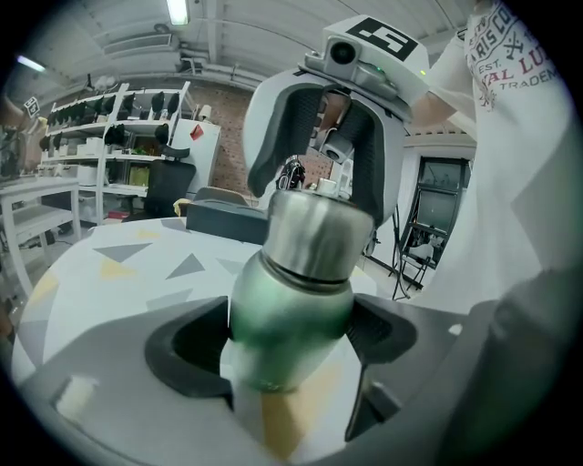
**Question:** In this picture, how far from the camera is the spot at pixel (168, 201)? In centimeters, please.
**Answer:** 113.0

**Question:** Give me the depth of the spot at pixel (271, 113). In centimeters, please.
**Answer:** 6.8

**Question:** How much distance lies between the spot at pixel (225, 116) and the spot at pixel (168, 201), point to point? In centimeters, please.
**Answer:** 166.2

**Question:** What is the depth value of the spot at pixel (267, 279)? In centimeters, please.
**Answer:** 5.5

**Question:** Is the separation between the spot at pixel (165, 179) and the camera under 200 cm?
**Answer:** yes

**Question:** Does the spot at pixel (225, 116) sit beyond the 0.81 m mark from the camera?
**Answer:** yes

